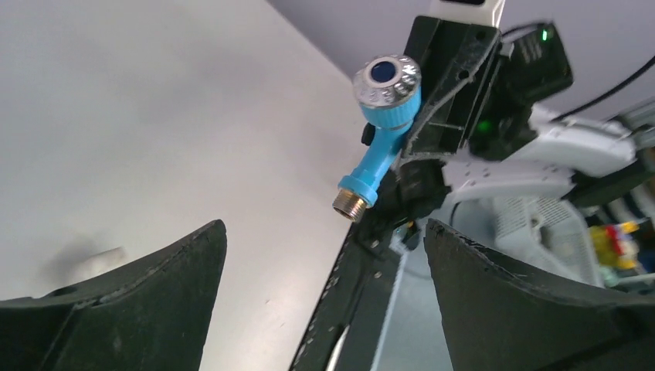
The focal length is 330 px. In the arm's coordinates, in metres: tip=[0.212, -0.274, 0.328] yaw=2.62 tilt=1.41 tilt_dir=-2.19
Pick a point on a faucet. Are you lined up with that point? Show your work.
Faucet: at (384, 146)
Spot straight below the gripper: (181, 312)
Offset right in the image ≈ 0.054 m
Offset up in the image ≈ 0.071 m
Image right, in the arm's axes = (cos(yaw), sin(yaw)) = (cos(2.62), sin(2.62)) = (-0.867, 0.498)
Image up, in the arm's axes = (-sin(yaw), cos(yaw)) = (-0.498, -0.867)
Move = offset right × image right + offset up × image up = 0.054 × (-0.867, 0.498) + 0.071 × (-0.498, -0.867) = (-0.082, -0.035) m
Target = tip + move = (0.212, -0.274) + (-0.082, -0.035) = (0.130, -0.309) m
Length of the move = √((-0.082)² + (-0.035)²) = 0.089 m
Lined up (within 0.02 m)? 0.089 ≥ 0.02, so no
